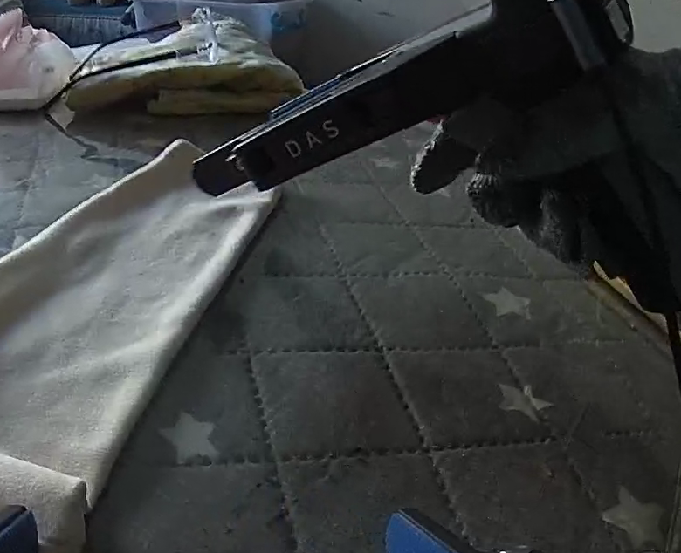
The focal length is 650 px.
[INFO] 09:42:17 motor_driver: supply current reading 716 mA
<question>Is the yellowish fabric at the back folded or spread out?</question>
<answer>The yellowish fabric at the back is folded.</answer>
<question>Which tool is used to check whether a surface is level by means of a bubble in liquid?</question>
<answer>A spirit level</answer>
<question>Looking at this photo, what's the depth of point [181, 521]?</question>
<answer>0.168 m</answer>
<question>please estimate depth for the quilted grey table at [429, 375]</question>
<answer>0.242 m</answer>
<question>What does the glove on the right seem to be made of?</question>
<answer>Dark knitted fabric</answer>
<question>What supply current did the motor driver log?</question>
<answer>The motor driver logged a supply current of 716 mA.</answer>
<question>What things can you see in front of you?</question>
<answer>Quilted cover, pale cloth, black DAS device, gloved hand, folded fabric, plastic bin</answer>
